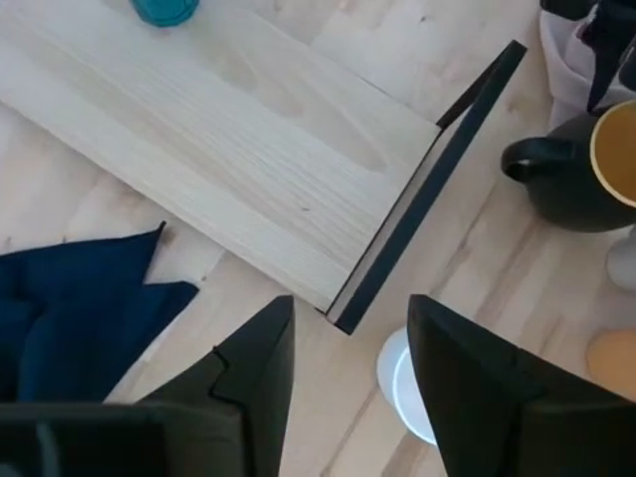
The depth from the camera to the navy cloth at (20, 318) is 36.4 cm.
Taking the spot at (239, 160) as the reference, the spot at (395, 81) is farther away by 6.4 cm.
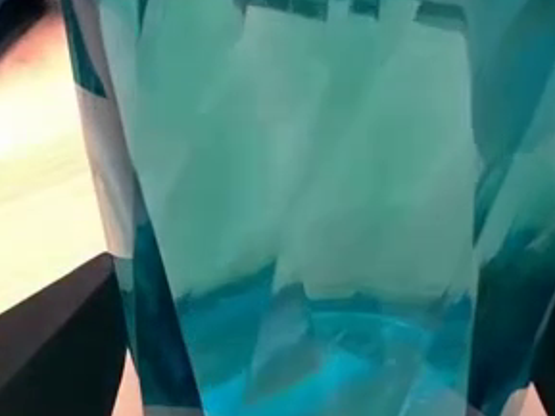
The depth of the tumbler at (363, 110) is 6.5 cm.
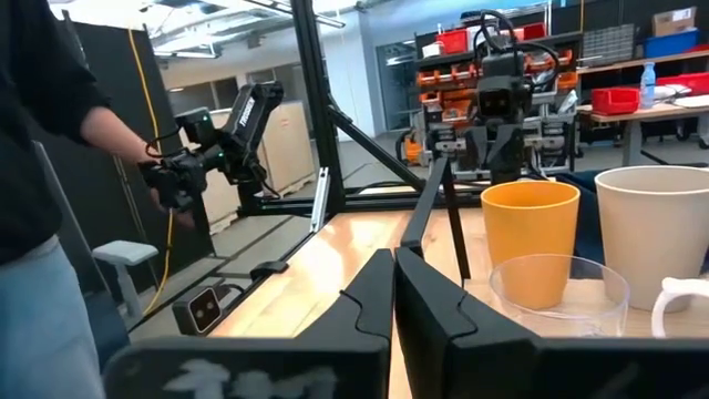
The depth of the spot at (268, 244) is 304.9 cm.
